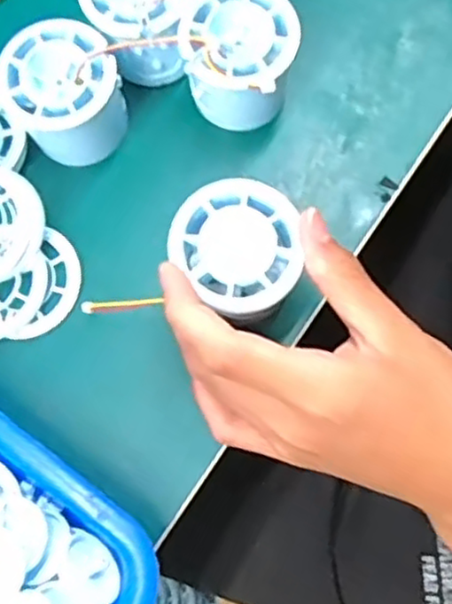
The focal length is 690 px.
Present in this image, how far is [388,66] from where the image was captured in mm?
367

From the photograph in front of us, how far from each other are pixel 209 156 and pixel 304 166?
0.050 meters

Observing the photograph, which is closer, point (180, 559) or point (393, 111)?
point (393, 111)

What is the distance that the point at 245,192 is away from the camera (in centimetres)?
30.0

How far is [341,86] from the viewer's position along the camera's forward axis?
0.365 metres

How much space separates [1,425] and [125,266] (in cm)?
9.5

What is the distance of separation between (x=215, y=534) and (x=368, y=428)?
350mm

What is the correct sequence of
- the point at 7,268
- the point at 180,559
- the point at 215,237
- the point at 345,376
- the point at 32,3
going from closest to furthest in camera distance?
the point at 345,376
the point at 215,237
the point at 7,268
the point at 32,3
the point at 180,559

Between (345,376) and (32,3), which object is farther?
(32,3)

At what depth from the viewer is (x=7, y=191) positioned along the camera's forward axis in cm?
33.8

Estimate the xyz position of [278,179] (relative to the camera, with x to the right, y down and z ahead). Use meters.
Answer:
(0.027, -0.064, 0.357)

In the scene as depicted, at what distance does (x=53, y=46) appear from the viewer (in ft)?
1.053

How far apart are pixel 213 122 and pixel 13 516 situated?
0.702 ft

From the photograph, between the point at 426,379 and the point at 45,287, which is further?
the point at 45,287

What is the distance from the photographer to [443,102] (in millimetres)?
360

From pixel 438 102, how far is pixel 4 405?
26.8 cm

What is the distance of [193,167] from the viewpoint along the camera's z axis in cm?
35.9

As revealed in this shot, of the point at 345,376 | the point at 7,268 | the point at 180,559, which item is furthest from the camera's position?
the point at 180,559

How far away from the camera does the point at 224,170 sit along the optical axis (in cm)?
35.8

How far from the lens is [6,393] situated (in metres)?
0.339

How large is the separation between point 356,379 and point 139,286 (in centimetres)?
12.5

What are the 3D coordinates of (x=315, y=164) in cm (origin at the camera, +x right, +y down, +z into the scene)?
(4.6, -7.2, 35.8)

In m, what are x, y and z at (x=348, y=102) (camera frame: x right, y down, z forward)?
(0.065, -0.106, 0.365)
